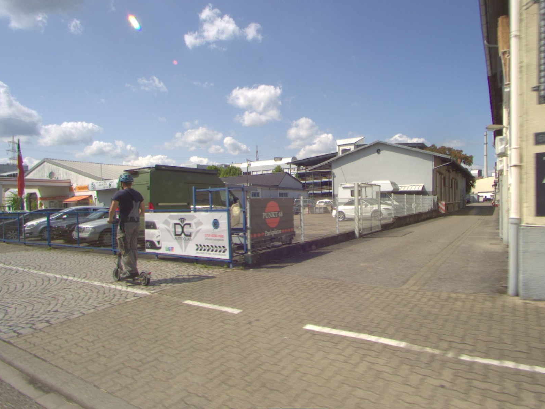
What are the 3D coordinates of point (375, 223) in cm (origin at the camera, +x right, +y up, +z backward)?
(454, -82, -1450)

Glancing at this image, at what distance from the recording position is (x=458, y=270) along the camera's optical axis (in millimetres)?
6647

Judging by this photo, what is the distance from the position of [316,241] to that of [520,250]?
634 centimetres

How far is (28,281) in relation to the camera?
7.03 metres

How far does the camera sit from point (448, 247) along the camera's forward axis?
10.1 metres

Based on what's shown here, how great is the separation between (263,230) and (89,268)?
4152 mm

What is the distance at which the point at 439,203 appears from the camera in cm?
3049

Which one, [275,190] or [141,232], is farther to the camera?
[275,190]

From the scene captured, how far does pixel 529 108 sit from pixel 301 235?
21.4ft

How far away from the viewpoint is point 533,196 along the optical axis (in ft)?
13.9

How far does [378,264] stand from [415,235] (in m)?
7.21

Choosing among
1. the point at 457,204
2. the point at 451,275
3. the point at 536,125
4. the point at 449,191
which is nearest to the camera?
the point at 536,125

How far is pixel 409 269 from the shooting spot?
6.85m

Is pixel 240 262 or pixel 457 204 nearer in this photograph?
pixel 240 262

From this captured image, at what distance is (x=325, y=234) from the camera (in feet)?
36.5

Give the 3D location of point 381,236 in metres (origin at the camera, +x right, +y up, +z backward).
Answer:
(4.56, -1.26, -13.68)

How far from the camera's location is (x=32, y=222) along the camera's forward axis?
13196 mm

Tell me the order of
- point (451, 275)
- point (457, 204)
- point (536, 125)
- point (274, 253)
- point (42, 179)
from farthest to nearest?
point (457, 204) → point (42, 179) → point (274, 253) → point (451, 275) → point (536, 125)

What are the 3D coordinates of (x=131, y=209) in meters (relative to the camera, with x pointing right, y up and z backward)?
(-2.52, -0.09, -6.18)

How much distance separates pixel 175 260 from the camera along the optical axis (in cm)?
869

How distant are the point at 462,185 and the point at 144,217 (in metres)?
57.0

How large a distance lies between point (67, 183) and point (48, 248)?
38.2 metres
